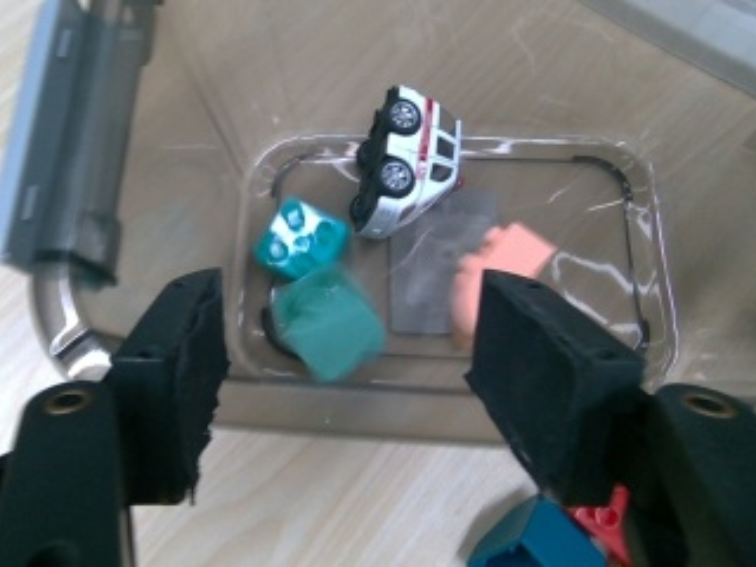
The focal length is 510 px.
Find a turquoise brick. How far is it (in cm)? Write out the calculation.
Location: (303, 237)
Edge pixels: (268, 228), (335, 261)
Apparent span = √((335 - 268)² + (261 - 228)²) = 75 px
Real span ≈ 3.4 cm
Depth = focal length · real span / apparent span = 510 · 3.4 / 75 = 23.1 cm
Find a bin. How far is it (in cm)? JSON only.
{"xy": [161, 72], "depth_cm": 16.4}
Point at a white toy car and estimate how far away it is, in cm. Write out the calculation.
Location: (407, 161)
Edge pixels: (372, 237), (438, 104)
Apparent span = √((438 - 372)² + (237 - 104)²) = 148 px
Real span ≈ 6.4 cm
Depth = focal length · real span / apparent span = 510 · 6.4 / 148 = 22.1 cm
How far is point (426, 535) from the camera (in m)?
0.212
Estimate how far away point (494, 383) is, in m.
0.095
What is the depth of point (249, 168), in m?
0.259
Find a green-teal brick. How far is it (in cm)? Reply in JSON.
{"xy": [324, 324], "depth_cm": 21.4}
